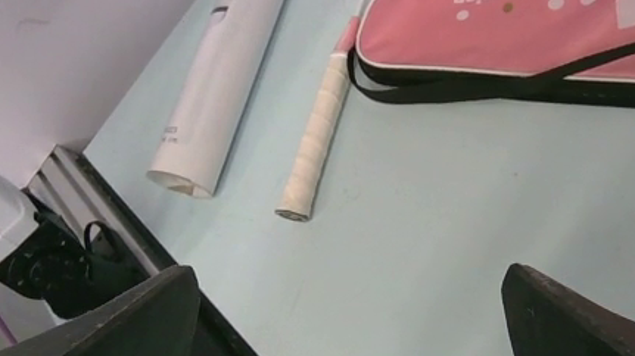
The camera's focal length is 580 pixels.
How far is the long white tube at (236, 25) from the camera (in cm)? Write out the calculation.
Physical span ≈ 6.1 cm
Endpoints: (211, 15), (269, 38)
Span in pixels = √((269 - 211)² + (38 - 15)²) = 62 px
Distance from the camera = focal length · physical span / span in pixels = 580 · 6.1 / 62 = 57.1 cm
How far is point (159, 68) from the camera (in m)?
0.73
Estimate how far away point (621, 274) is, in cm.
36.1
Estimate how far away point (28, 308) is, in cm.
67.8
